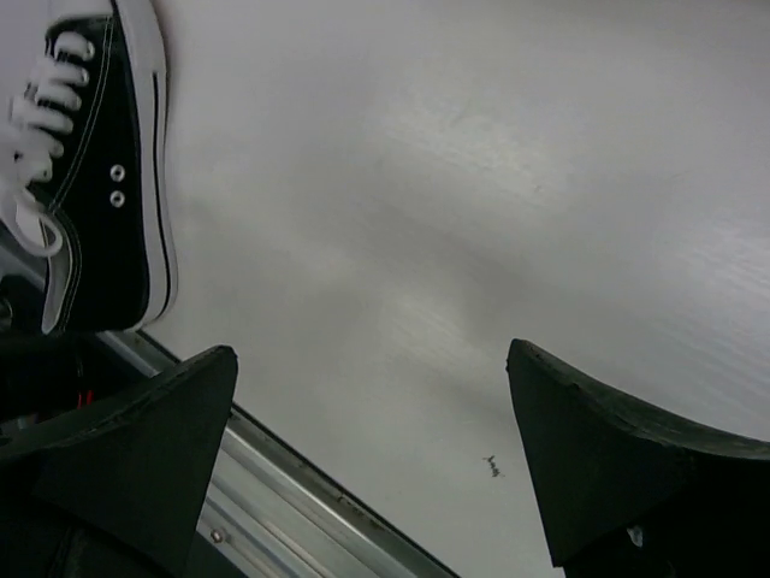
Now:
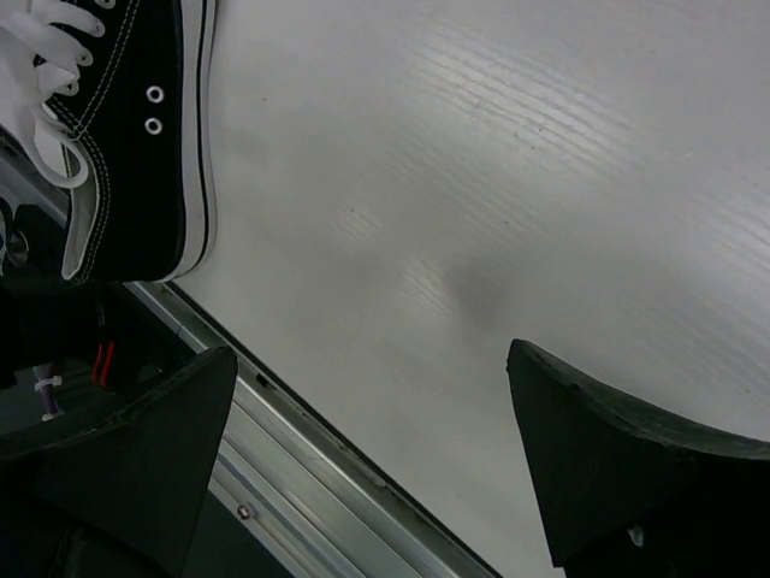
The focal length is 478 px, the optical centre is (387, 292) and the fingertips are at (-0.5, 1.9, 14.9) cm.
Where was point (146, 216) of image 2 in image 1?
[114, 274]
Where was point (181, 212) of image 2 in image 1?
[144, 268]
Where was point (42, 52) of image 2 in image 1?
[21, 149]
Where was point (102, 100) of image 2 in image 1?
[73, 180]
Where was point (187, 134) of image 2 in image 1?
[147, 202]
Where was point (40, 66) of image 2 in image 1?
[19, 160]
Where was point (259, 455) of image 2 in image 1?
[228, 481]
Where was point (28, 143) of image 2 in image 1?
[10, 222]
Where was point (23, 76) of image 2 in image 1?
[6, 169]
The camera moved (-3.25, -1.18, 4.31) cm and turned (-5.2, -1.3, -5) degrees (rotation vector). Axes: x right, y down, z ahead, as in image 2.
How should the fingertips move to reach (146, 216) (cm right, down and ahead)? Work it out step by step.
In image 1: (114, 274)
Lens distortion: small, but the parallax is too slight for a reliable depth
Estimated depth ~ 26.1 cm
Right of the camera = (x - centre x) * depth / focal length = (146 - 387) * 26.1 / 478 = -13.2 cm
Down from the camera = (y - centre y) * depth / focal length = (216 - 292) * 26.1 / 478 = -4.1 cm
Offset = (right, down, depth) - fingertips = (-13.2, -4.1, 26.1) - (-0.5, 1.9, 14.9) = (-12.7, -6.0, 11.2) cm
Between the fingers? no
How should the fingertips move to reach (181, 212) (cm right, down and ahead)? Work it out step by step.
In image 1: (144, 268)
Lens distortion: small
With the camera's turn undone = (144, 268) rotated by (5.2, 1.3, 5) degrees = (160, 204)
Shift in x = 160 - 181 = -21 px
Pixels from centre = 160 - 387 = -227 px
Depth = (focal length * move right - pixels from centre * move ahead) / shift = (478 * (-3.25) - (-227) * 4.31) / (-21) = (-1553.5 - (-978.37)) / (-21) = -575.13 / (-21) = 27.4 cm
Right of the camera ~ -12.0 cm
Down from the camera ~ -4.6 cm
Offset = (right, down, depth) - fingertips = (-12.0, -4.6, 27.4) - (-0.5, 1.9, 14.9) = (-11.5, -6.5, 12.5) cm
Between the fingers? no
